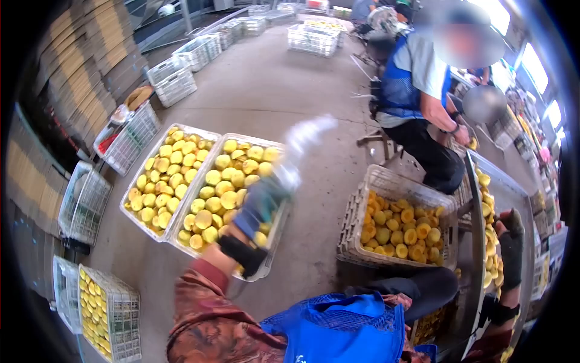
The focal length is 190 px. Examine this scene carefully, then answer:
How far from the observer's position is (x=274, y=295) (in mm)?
670

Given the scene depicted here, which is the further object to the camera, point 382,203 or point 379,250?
point 382,203

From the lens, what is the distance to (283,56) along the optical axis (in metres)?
1.757

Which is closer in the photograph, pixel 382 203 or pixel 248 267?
pixel 248 267

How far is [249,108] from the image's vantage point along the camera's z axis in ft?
3.988

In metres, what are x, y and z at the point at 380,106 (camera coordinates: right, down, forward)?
(0.439, -0.347, 0.770)

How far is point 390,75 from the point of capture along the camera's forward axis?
62.7cm

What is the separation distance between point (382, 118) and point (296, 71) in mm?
1092

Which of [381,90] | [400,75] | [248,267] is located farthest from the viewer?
[381,90]

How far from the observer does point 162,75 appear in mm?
1545

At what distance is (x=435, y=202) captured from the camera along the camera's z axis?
722mm

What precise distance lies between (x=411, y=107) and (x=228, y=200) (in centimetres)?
86.1

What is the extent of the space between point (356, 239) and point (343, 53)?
2.210m

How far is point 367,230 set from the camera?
2.341 feet

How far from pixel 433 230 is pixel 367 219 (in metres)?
0.335

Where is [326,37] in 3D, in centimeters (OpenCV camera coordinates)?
(39.6, -152.3, 155.3)

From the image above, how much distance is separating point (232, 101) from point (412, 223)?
1.401 metres

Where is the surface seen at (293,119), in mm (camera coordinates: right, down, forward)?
(24, -372, 1140)

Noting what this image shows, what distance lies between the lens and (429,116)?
0.541 m

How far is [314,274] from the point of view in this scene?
734 mm

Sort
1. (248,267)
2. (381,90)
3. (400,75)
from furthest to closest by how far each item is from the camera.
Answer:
(381,90), (400,75), (248,267)

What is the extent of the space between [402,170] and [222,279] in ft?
3.767
